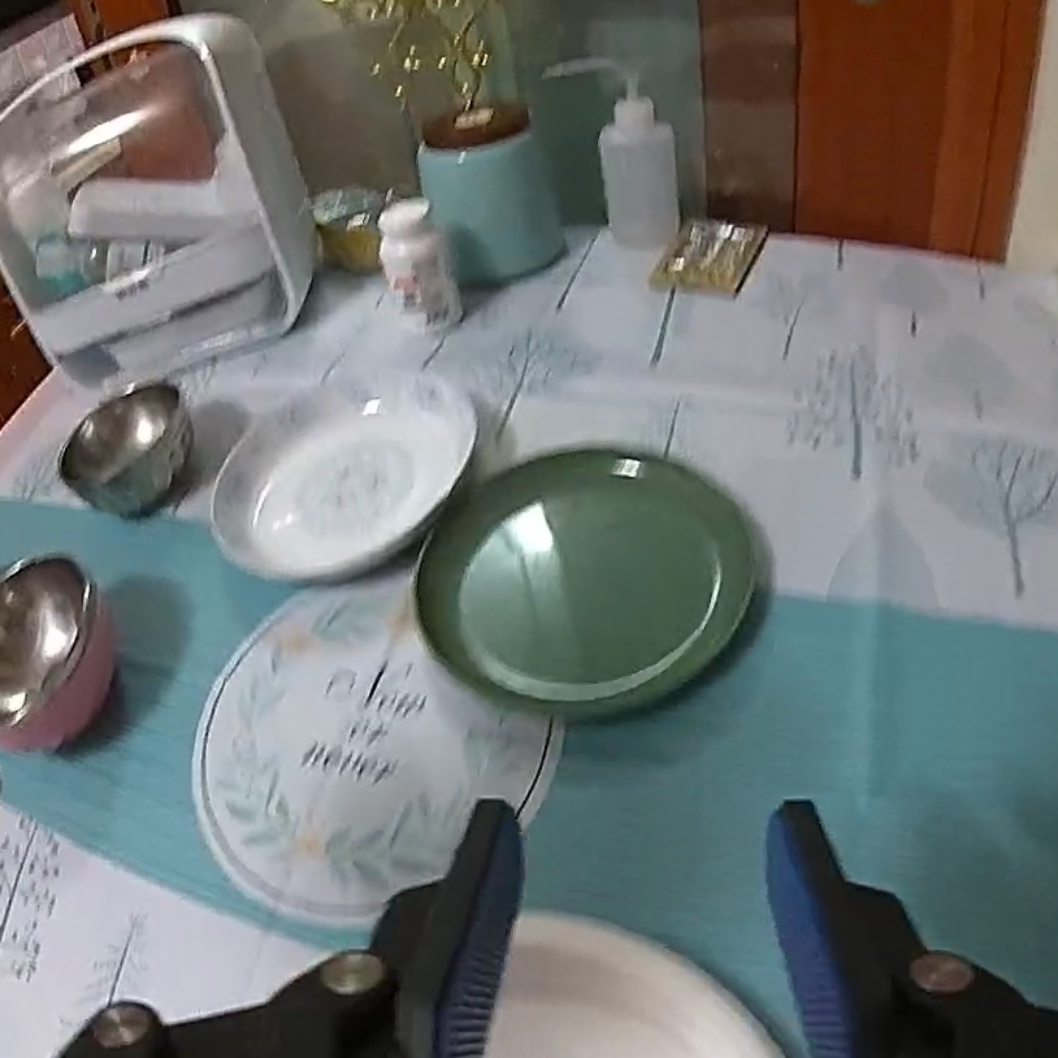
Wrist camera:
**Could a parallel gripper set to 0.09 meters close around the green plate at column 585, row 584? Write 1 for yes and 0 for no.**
0

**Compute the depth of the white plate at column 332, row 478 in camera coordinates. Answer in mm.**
484 millimeters

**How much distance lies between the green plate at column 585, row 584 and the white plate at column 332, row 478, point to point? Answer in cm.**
19.6 centimeters

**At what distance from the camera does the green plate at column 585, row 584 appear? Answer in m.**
0.420 meters

